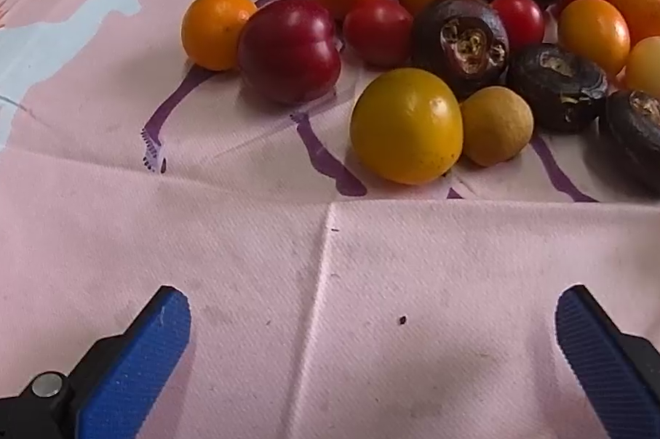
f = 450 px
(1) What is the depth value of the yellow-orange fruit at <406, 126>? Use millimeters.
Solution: 133
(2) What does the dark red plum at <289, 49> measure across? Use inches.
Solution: 1.5
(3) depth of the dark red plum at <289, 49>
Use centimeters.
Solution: 15.4
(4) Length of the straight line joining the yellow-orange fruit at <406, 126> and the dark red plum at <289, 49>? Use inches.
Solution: 2.1
